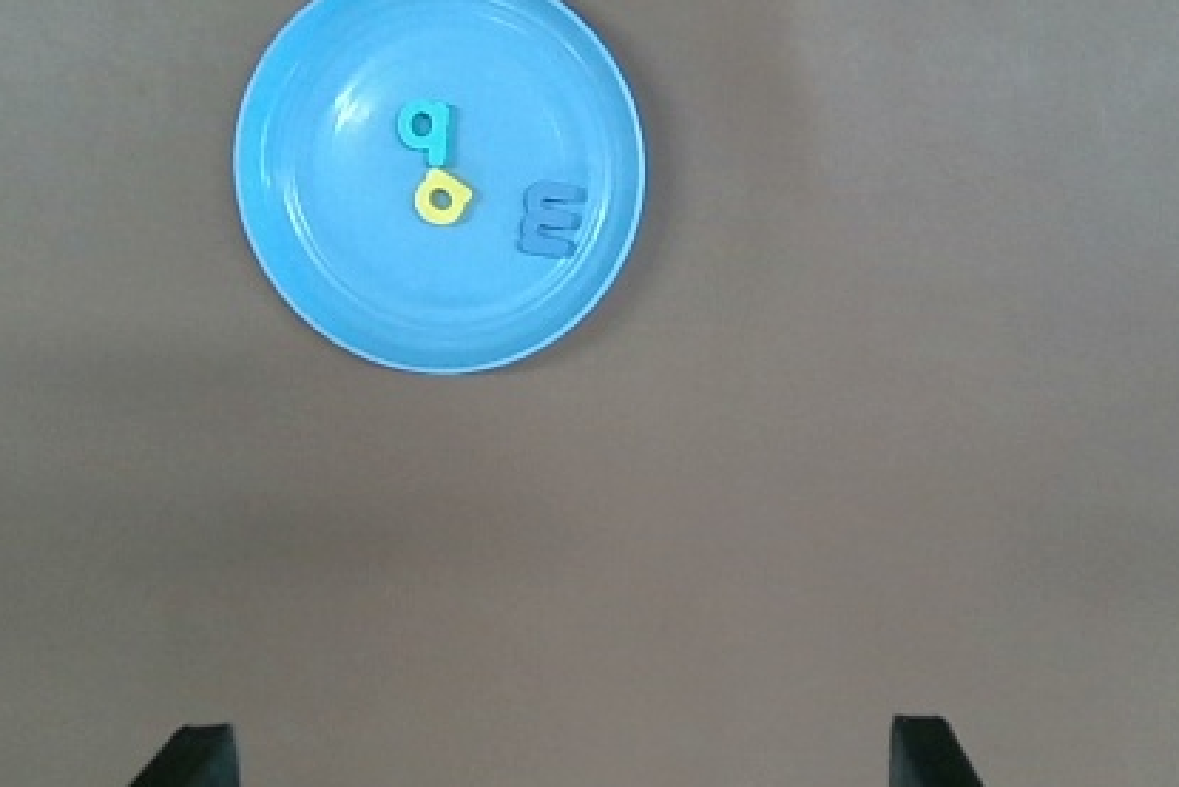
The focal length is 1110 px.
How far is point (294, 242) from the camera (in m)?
0.55
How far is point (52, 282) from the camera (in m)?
0.56
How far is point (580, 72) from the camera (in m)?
0.54
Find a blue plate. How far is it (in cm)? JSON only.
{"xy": [438, 149], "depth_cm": 54.2}
